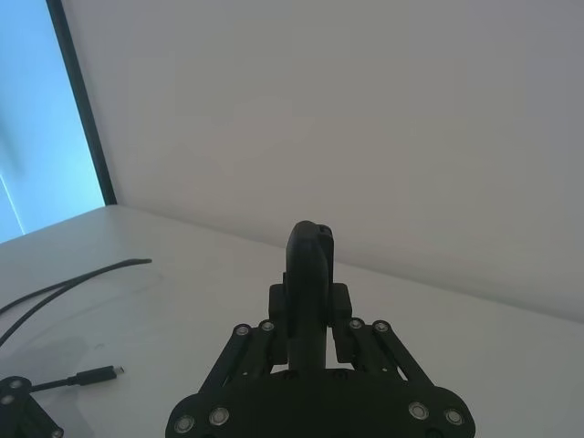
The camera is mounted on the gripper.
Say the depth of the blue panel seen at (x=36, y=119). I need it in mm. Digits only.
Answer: 876
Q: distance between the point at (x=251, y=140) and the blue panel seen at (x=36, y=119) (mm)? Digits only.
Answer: 713
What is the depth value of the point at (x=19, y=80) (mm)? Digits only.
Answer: 852
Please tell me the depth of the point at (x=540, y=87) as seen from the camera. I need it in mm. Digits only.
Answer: 295
